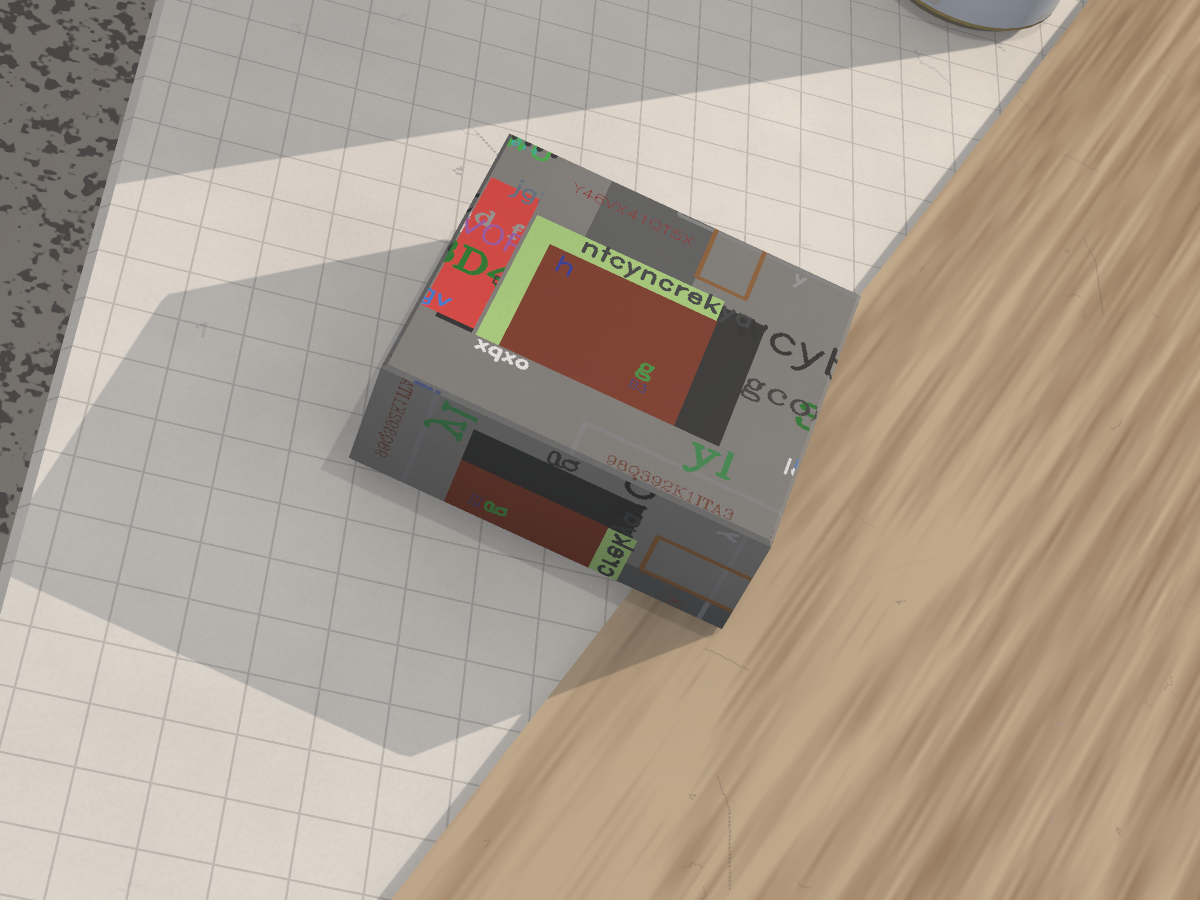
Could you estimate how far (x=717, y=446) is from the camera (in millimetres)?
451

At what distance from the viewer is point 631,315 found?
465mm

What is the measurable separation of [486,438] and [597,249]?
2.02 inches

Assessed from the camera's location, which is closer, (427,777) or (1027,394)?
(427,777)

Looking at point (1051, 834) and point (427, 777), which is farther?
point (1051, 834)

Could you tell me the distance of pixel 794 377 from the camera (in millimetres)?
468

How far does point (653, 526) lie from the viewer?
17.58 inches

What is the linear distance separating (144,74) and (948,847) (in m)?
0.230

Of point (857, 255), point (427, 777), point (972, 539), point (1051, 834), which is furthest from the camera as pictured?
point (857, 255)

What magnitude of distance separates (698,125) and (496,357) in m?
0.125

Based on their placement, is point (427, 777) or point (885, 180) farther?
point (885, 180)

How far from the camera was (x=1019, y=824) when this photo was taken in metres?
0.454

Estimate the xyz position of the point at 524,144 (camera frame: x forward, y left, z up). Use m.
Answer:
(0.485, 0.015, 0.061)

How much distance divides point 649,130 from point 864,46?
7.2 centimetres

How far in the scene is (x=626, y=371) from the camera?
45.5cm

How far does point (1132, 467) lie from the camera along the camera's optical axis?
52.2 cm

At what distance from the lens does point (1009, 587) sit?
1.609 ft

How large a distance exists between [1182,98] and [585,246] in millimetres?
208

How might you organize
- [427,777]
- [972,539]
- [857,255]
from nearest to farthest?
[427,777] → [972,539] → [857,255]

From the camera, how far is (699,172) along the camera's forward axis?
1.778 feet

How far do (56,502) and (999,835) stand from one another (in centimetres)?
18.4

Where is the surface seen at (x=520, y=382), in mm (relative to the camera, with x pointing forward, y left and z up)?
(446, 15, 12)

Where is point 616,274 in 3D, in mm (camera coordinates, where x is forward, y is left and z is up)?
(470, -3, 34)
